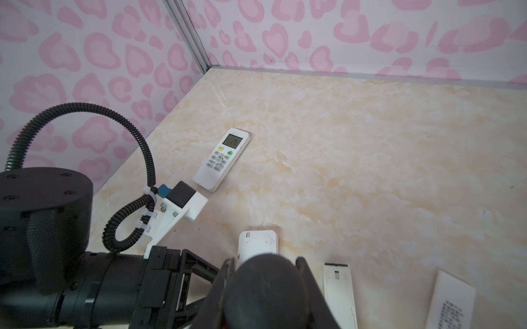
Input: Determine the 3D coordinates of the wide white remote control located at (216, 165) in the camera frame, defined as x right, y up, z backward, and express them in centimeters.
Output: [-8.5, 0.0, -35.0]
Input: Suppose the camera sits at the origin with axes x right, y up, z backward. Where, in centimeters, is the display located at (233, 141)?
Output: [-5.8, 4.5, -37.3]
